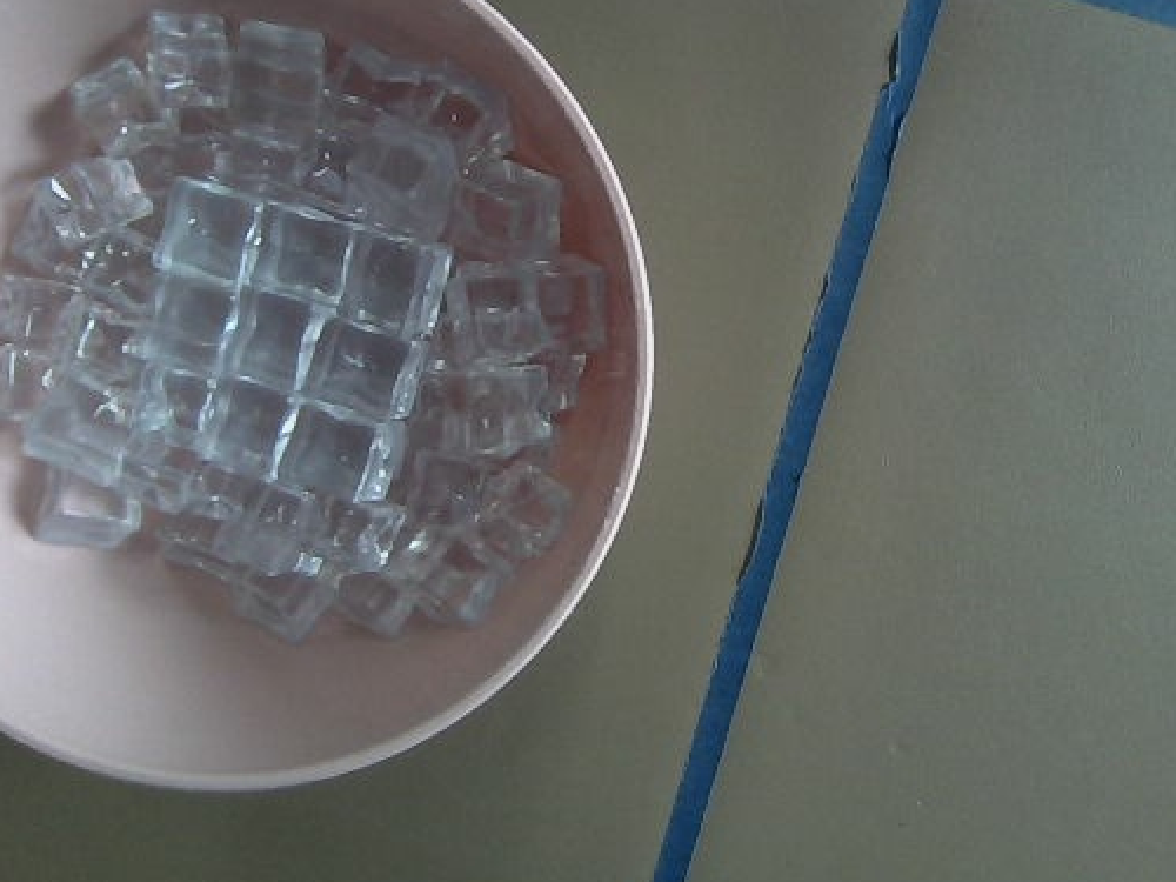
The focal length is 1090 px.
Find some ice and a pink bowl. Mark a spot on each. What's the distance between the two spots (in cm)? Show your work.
Ice: at (88, 516), depth ≈ 29.7 cm
Pink bowl: at (114, 659), depth ≈ 28.6 cm
Gap in the image plane ≈ 3.8 cm
Depth gap = 29.7 - 28.6 = 1.1 cm
Distance = sqrt(gap in the image plane^2 + depth gap^2) = sqrt(3.8^2 + 1.1^2) = 4.0 cm
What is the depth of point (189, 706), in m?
0.280
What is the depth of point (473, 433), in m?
0.291
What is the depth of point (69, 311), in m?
0.296
